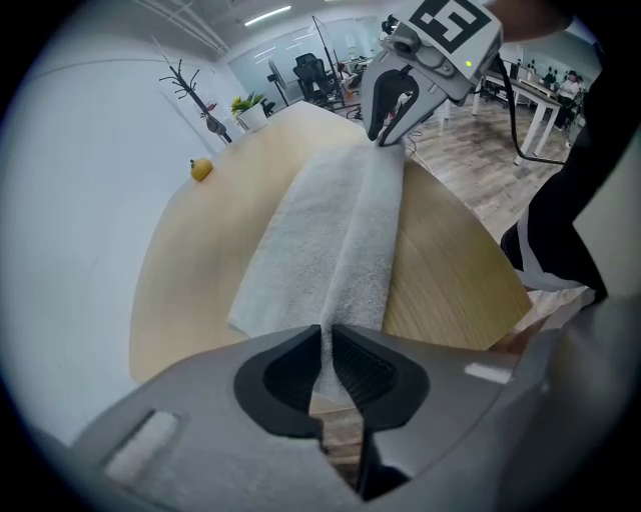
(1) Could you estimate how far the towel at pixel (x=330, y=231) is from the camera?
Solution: Roughly 15.9 cm.
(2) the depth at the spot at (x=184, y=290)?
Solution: Roughly 22.0 cm.
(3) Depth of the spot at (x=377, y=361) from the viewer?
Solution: Roughly 6.1 cm.
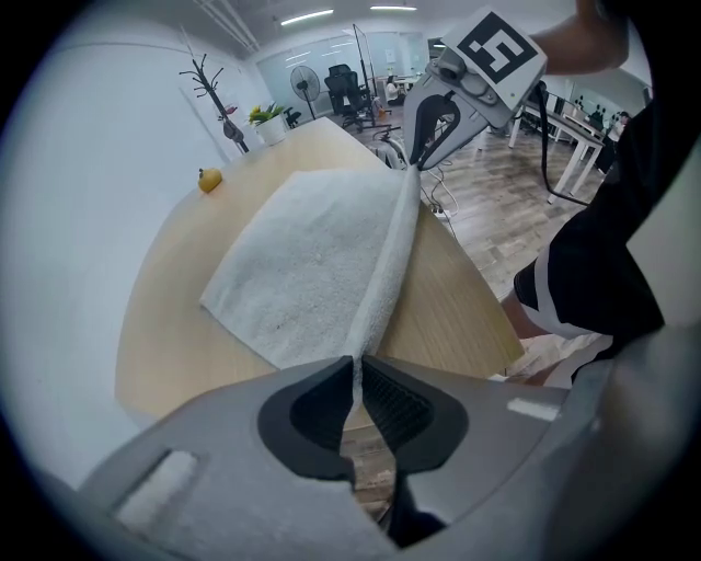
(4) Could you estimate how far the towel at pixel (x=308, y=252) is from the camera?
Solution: Roughly 18.8 cm.
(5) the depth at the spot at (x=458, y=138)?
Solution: Roughly 13.5 cm.
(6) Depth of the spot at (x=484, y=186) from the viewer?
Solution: Roughly 117.1 cm.
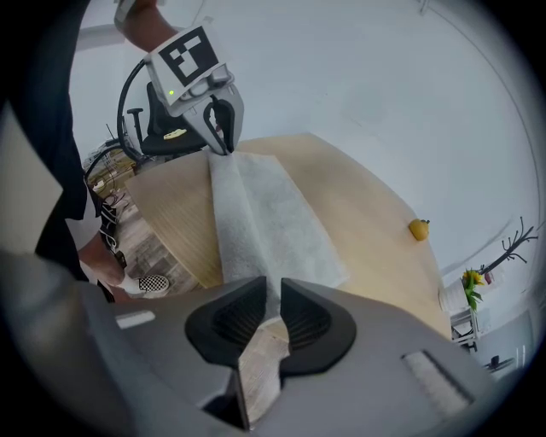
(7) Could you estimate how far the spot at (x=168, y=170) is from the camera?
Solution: Roughly 16.7 cm.
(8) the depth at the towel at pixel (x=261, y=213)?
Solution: Roughly 17.5 cm.
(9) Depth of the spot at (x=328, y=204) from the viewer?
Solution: Roughly 25.8 cm.
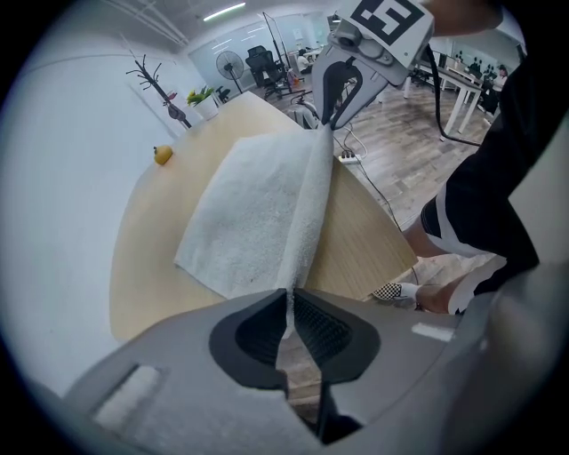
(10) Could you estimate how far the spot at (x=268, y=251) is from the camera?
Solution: Roughly 15.3 cm.
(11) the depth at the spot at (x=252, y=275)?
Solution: Roughly 14.6 cm.
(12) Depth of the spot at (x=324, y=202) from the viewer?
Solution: Roughly 15.2 cm.
